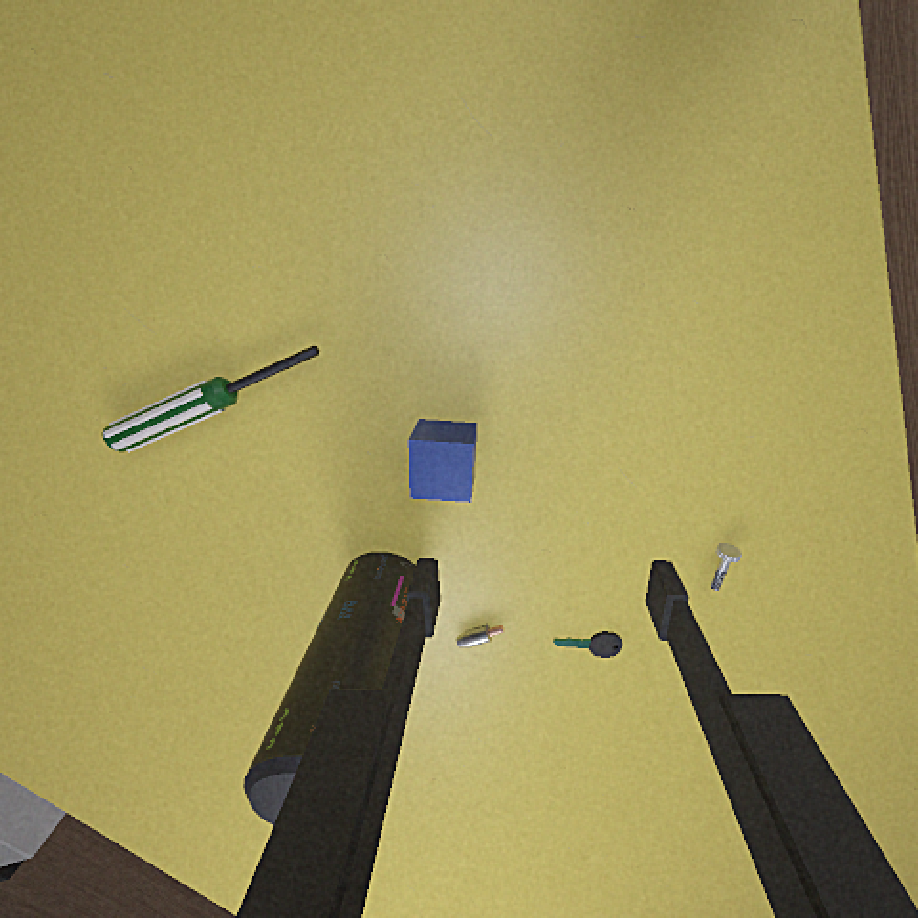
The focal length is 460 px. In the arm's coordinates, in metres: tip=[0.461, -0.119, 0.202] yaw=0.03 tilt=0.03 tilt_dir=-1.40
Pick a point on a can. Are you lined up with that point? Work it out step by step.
Can: pixel (333, 662)
Going straight down, the gripper lands at: (530, 432)
Error right in the picture ≈ -0.093 m
Error up in the picture ≈ -0.080 m
Picture right, in the arm's axes = (cos(yaw), sin(yaw)) = (cos(0.03), sin(0.03)) = (1.000, 0.030)
Picture up, in the arm's axes = (-sin(yaw), cos(yaw)) = (-0.030, 1.000)
Move = error right × picture right + error up × picture up = -0.093 × (1.000, 0.030) + (-0.080) × (-0.030, 1.000) = (-0.091, -0.083) m
Target = tip + move = (0.461, -0.119) + (-0.091, -0.083) = (0.370, -0.202) m
Length of the move = √((-0.091)² + (-0.083)²) = 0.123 m
Lined up (within 0.02 m)? 0.123 ≥ 0.02, so no
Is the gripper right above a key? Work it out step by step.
Key: pixel (595, 643)
Going straight down, the gripper lands at: (530, 432)
Error right in the picture ≈ 0.049 m
Error up in the picture ≈ -0.162 m
Picture right, in the arm's axes = (cos(yaw), sin(yaw)) = (cos(0.03), sin(0.03)) = (1.000, 0.030)
Picture up, in the arm's axes = (-sin(yaw), cos(yaw)) = (-0.030, 1.000)
Move = error right × picture right + error up × picture up = 0.049 × (1.000, 0.030) + (-0.162) × (-0.030, 1.000) = (0.054, -0.161) m
Target = tip + move = (0.461, -0.119) + (0.054, -0.161) = (0.515, -0.280) m
Length of the move = √(0.054² + (-0.161)²) = 0.170 m
Lined up (within 0.02 m)? 0.170 ≥ 0.02, so no
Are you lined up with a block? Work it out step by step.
Block: pixel (442, 459)
Going straight down, the gripper lands at: (530, 432)
Error right in the picture ≈ -0.046 m
Error up in the picture ≈ -0.004 m
Picture right, in the arm's axes = (cos(yaw), sin(yaw)) = (cos(0.03), sin(0.03)) = (1.000, 0.030)
Picture up, in the arm's axes = (-sin(yaw), cos(yaw)) = (-0.030, 1.000)
Move = error right × picture right + error up × picture up = -0.046 × (1.000, 0.030) + (-0.004) × (-0.030, 1.000) = (-0.046, -0.005) m
Target = tip + move = (0.461, -0.119) + (-0.046, -0.005) = (0.415, -0.124) m
Length of the move = √((-0.046)² + (-0.005)²) = 0.046 m
Lined up (within 0.02 m)? 0.046 ≥ 0.02, so no
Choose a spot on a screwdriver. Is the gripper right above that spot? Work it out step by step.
Screwdriver: pixel (188, 406)
Going straight down, the gripper lands at: (530, 432)
Error right in the picture ≈ -0.175 m
Error up in the picture ≈ 0.021 m
Picture right, in the arm's axes = (cos(yaw), sin(yaw)) = (cos(0.03), sin(0.03)) = (1.000, 0.030)
Picture up, in the arm's axes = (-sin(yaw), cos(yaw)) = (-0.030, 1.000)
Move = error right × picture right + error up × picture up = -0.175 × (1.000, 0.030) + 0.021 × (-0.030, 1.000) = (-0.176, 0.016) m
Target = tip + move = (0.461, -0.119) + (-0.176, 0.016) = (0.285, -0.103) m
Length of the move = √((-0.176)² + 0.016²) = 0.177 m
Lined up (within 0.02 m)? 0.177 ≥ 0.02, so no
